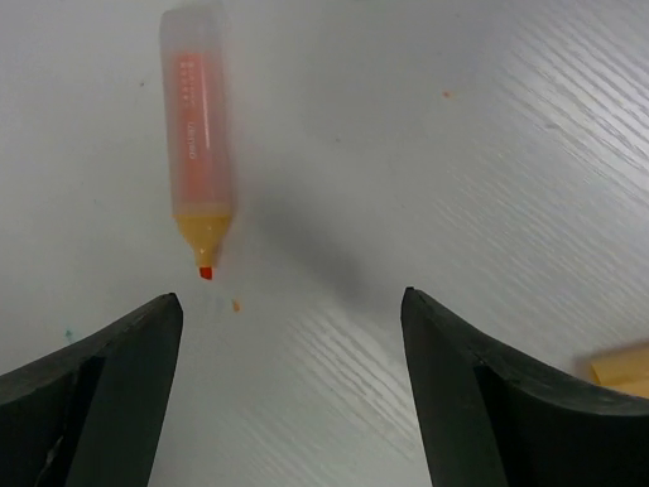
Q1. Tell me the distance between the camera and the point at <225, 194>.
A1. about 19.5cm

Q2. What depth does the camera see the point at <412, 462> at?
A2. about 20.2cm

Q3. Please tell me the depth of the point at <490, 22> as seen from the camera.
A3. about 17.1cm

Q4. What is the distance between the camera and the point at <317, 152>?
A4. about 19.0cm

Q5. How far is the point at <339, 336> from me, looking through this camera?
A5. about 20.0cm

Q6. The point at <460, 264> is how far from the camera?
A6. about 18.6cm

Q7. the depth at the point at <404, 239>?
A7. about 18.9cm

